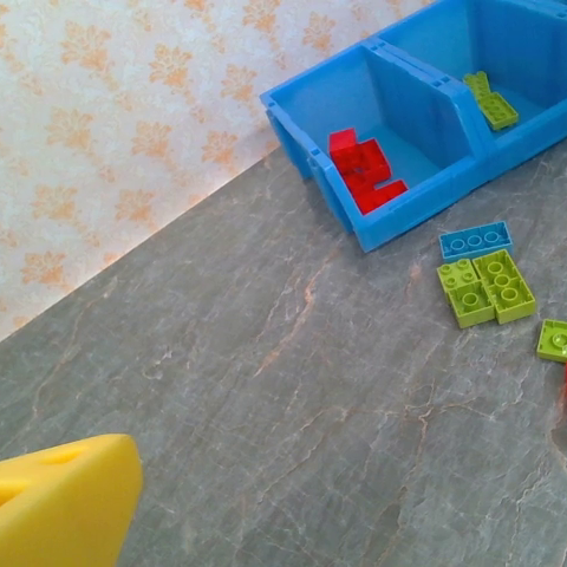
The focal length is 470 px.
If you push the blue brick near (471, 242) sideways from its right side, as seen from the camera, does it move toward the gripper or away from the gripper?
Toward the gripper
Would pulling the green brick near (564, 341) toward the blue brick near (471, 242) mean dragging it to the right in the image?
No
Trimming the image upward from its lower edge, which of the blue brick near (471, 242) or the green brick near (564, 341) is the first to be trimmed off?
The green brick
